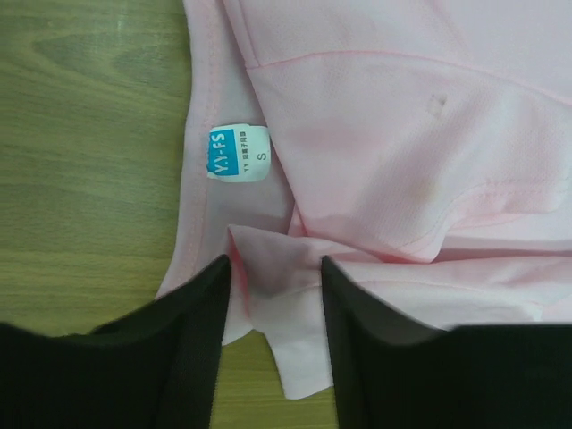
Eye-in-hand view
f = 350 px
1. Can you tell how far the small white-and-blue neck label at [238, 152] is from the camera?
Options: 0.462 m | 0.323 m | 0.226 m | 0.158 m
0.158 m
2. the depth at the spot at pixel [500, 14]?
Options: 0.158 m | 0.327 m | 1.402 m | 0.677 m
0.158 m
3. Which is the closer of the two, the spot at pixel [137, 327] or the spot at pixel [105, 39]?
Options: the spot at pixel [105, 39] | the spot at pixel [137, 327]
the spot at pixel [137, 327]
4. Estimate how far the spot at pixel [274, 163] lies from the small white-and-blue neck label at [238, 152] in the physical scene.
0.020 m
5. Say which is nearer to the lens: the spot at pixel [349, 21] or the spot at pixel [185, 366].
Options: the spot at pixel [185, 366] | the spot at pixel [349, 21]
the spot at pixel [185, 366]
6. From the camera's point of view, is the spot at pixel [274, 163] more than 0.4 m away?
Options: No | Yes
No
